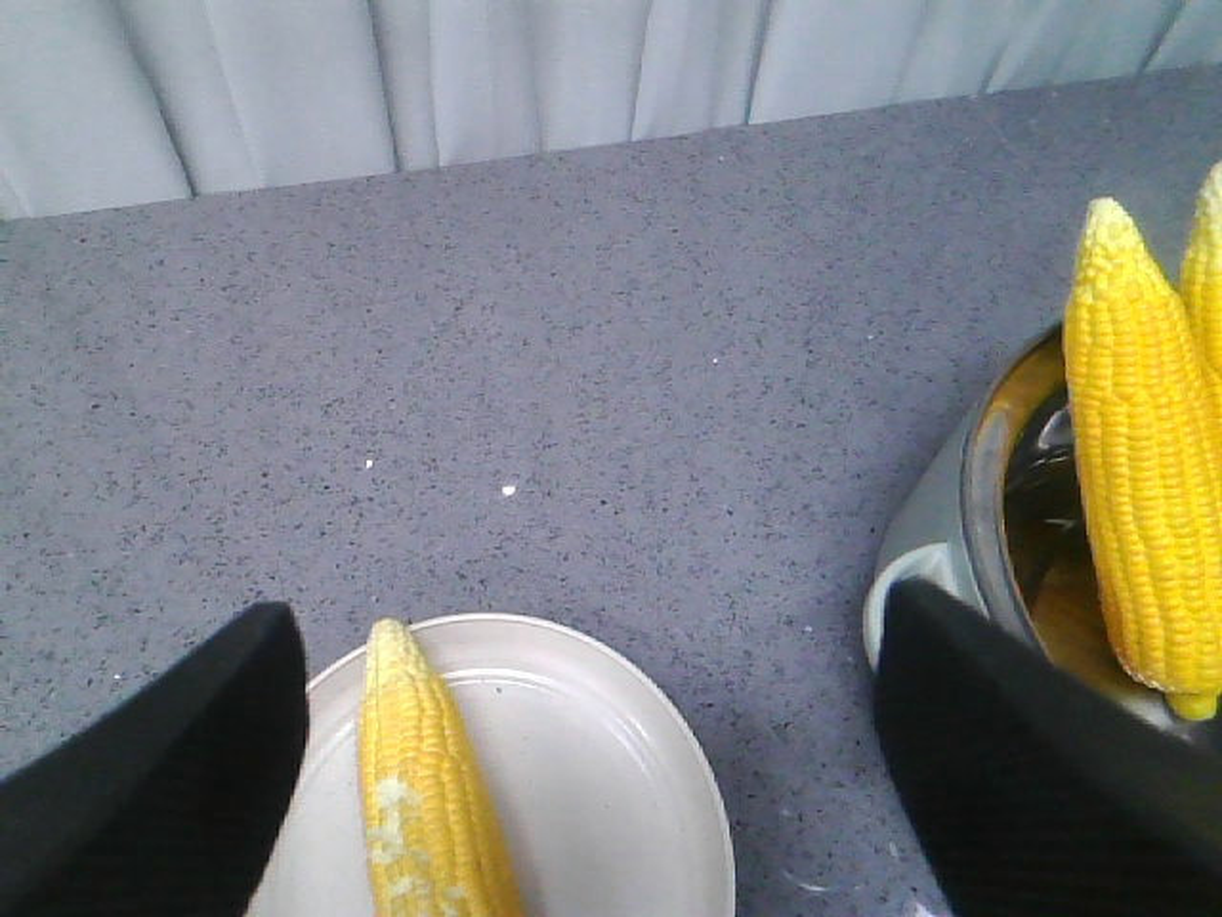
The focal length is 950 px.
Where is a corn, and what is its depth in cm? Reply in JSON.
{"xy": [440, 854], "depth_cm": 33.4}
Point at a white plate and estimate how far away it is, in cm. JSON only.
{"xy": [596, 768], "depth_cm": 39.1}
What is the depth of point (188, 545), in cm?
45.6
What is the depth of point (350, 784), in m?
0.387
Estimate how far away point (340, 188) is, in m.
0.609
